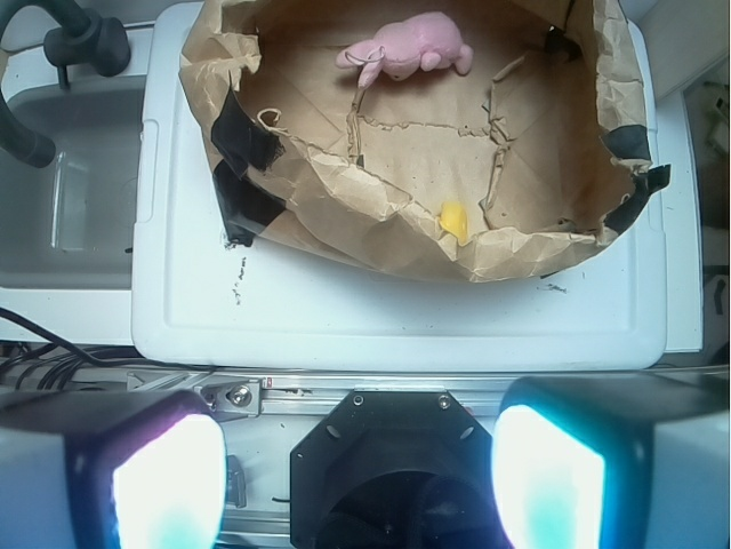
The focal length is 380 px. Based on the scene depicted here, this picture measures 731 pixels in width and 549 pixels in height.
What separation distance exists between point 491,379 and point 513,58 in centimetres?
25.0

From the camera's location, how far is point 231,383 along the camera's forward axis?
11.14 inches

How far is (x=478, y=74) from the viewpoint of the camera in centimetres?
28.5

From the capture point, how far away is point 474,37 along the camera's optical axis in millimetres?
284

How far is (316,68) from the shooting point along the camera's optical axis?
11.17 inches

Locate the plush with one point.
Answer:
(410, 57)

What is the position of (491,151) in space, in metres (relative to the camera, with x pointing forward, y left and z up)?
(0.283, -0.110, 0.098)

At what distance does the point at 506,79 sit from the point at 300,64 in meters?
0.16

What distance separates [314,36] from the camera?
0.28 meters

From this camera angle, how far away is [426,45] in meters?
0.26

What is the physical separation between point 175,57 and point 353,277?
0.23 metres

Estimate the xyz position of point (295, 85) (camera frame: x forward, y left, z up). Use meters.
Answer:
(0.283, 0.040, 0.149)

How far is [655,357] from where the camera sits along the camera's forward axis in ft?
0.92

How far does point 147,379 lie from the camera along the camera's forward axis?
293 millimetres

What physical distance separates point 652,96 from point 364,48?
0.25 metres
